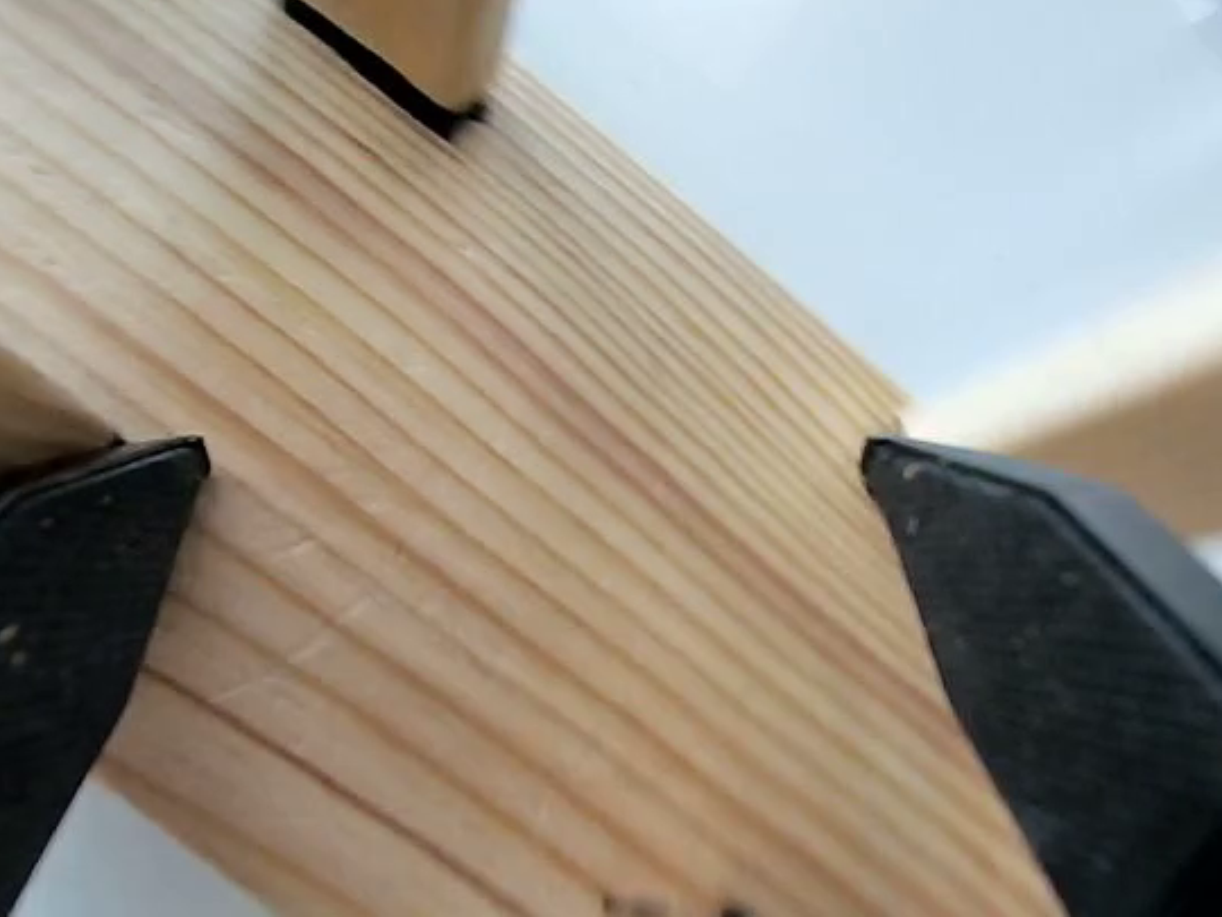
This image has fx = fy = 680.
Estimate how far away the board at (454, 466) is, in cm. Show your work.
Real span ~ 14.1 cm
Opposite edges: (155, 817), (680, 203)
Span in the image = sqrt((680 - 155)**2 + (817 - 203)**2) = 808 px
Distance from the camera = focal length * real span / span in the image = 680 * 14.1 / 808 = 11.9 cm
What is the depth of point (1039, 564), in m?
0.065
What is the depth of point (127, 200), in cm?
10.2
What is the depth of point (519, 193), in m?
0.131
